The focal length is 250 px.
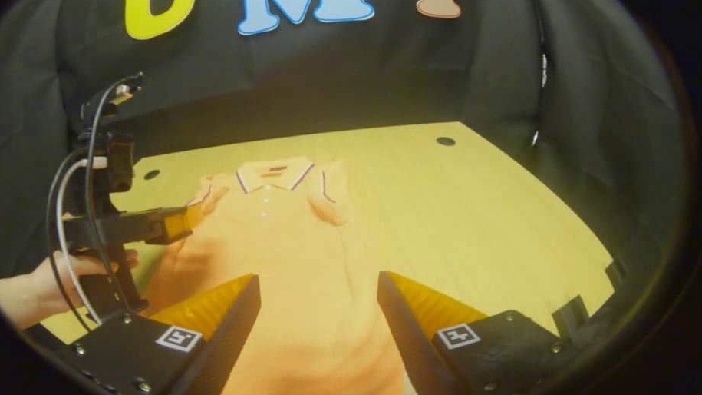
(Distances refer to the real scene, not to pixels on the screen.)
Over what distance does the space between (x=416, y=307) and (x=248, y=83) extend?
0.654 m

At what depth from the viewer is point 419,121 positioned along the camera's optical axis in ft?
2.337

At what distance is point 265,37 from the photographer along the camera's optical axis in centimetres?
45.5

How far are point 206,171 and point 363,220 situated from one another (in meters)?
0.410

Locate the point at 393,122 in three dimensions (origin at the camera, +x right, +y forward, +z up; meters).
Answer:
(0.133, 0.702, 0.252)

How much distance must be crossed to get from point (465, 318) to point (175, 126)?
80.7 centimetres

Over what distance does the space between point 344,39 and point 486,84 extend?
0.465 m

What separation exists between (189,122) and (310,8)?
50.2cm

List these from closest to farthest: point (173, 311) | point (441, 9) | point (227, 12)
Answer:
point (173, 311) < point (227, 12) < point (441, 9)

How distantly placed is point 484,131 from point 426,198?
480mm

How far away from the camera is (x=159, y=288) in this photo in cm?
25.2

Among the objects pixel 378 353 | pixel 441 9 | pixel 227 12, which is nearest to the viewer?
pixel 378 353

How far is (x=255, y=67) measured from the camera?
0.508 meters

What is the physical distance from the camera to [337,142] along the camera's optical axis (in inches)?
25.06

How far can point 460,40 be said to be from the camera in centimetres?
51.9

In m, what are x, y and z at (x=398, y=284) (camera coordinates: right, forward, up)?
(0.029, 0.136, -0.059)

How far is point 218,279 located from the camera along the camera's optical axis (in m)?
0.292

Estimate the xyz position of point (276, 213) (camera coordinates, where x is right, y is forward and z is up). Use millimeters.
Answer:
(-128, 411, -33)

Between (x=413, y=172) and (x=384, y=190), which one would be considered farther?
(x=413, y=172)

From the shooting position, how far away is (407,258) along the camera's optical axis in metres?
0.337

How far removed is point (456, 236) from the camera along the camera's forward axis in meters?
0.365

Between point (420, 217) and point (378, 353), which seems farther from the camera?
point (420, 217)

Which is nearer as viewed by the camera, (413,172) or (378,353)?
(378,353)
